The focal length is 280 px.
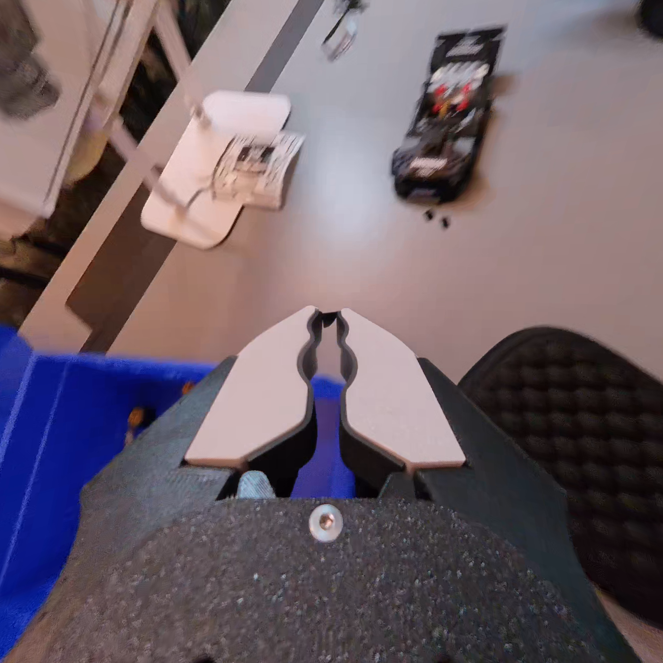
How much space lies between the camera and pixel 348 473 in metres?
0.198

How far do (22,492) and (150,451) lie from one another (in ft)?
1.031

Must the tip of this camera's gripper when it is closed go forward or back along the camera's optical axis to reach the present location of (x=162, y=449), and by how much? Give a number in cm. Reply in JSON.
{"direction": "back", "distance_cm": 7.9}

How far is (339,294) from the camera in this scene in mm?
288

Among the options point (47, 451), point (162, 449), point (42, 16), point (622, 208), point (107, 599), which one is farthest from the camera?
point (47, 451)

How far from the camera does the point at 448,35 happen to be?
0.280 metres

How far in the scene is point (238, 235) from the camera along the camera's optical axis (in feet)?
1.140

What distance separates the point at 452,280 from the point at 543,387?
0.367 feet

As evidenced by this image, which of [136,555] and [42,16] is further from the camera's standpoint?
[42,16]

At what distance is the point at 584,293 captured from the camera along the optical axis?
0.222 meters

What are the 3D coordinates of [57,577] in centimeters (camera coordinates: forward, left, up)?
(26.4, 26.0, -23.4)

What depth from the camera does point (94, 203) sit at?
66.44 inches

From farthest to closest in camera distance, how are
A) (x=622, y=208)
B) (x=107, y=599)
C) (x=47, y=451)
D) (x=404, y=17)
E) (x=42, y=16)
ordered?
1. (x=404, y=17)
2. (x=47, y=451)
3. (x=622, y=208)
4. (x=42, y=16)
5. (x=107, y=599)

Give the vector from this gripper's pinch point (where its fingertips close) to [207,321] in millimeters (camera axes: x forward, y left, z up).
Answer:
(188, 147, 2)

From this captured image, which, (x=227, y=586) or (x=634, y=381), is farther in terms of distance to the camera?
(x=634, y=381)

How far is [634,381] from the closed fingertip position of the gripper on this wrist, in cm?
21.3

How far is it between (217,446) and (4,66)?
0.270m

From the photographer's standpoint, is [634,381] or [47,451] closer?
[634,381]

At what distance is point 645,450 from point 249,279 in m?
0.359

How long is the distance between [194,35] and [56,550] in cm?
253.6

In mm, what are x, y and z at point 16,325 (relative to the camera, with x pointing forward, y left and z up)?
(1650, 1869, 34)

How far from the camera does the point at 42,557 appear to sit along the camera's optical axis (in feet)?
0.845

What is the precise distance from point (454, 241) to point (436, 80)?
0.172 m

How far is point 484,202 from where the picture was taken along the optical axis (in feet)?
0.863

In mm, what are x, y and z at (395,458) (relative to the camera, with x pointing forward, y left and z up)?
(64, -15, -29)

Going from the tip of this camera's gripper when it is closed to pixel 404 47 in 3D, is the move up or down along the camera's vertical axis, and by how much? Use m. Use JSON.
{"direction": "up", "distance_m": 0.331}

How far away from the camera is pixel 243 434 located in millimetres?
69
